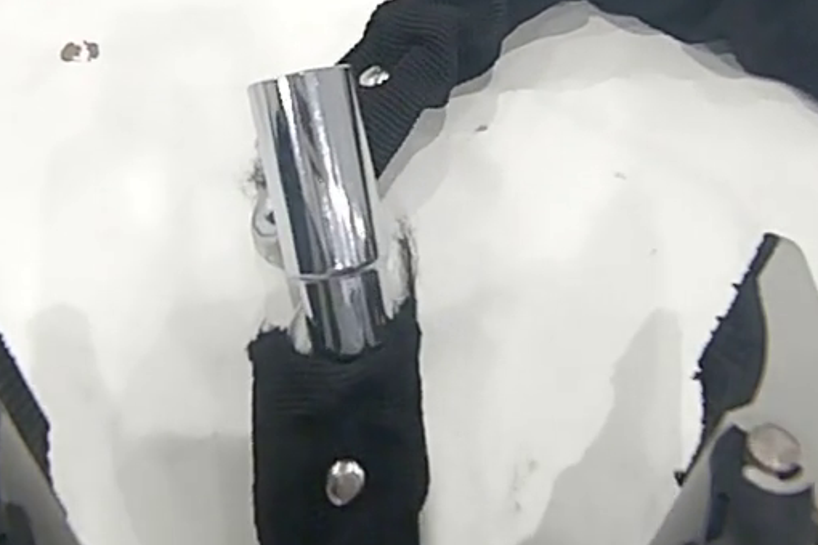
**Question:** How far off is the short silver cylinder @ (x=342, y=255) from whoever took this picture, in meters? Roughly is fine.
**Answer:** about 0.12 meters

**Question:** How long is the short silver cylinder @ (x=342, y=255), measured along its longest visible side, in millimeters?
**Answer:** about 46 millimeters

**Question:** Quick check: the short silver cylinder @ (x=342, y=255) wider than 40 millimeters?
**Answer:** no

